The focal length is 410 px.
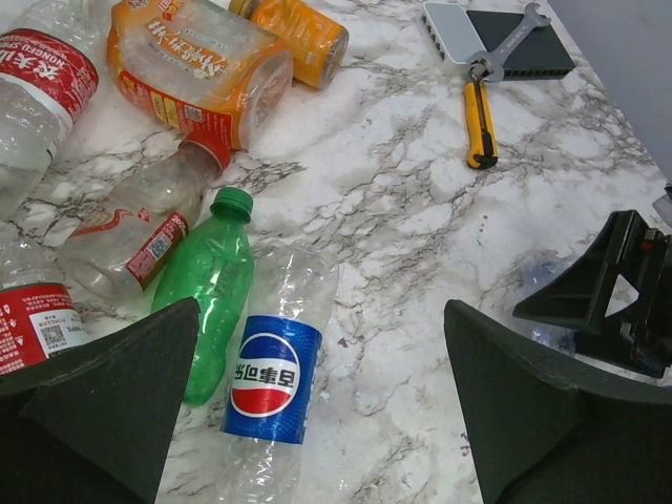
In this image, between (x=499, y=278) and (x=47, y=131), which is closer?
(x=47, y=131)

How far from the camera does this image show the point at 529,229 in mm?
474

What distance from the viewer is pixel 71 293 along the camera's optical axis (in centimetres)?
29.2

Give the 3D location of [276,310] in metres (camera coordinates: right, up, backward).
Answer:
(-0.043, -0.036, -0.281)

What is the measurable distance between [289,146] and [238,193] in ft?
0.35

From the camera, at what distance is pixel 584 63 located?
2.155 feet

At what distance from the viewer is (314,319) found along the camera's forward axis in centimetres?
30.0

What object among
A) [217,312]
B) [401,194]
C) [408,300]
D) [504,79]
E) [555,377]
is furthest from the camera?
[504,79]

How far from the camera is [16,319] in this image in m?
0.22

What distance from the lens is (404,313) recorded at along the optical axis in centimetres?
37.9

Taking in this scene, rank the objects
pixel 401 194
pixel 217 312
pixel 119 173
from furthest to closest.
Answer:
pixel 401 194 > pixel 119 173 > pixel 217 312

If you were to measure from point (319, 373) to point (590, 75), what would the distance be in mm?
651

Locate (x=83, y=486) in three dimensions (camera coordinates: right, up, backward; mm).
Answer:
(-52, -47, -82)

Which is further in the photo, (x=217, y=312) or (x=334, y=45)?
(x=334, y=45)

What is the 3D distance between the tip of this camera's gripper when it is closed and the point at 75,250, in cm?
19.1

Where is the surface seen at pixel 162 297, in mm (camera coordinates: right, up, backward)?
(-115, -26, -266)

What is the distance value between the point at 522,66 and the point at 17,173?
57.3cm

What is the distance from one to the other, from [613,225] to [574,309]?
0.07m

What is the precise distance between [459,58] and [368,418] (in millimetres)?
439

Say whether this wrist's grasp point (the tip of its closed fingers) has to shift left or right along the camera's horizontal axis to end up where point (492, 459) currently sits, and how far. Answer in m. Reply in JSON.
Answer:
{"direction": "right", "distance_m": 0.046}

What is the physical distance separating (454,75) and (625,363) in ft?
1.26

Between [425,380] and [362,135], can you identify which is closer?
[425,380]

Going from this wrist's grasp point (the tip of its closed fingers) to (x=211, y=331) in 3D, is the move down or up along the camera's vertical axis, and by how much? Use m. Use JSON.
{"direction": "down", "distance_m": 0.029}

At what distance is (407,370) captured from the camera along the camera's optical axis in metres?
0.36

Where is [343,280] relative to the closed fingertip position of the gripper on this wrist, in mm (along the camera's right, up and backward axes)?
(11, -2, -221)

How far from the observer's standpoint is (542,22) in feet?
1.95

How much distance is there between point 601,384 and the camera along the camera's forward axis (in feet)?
0.24
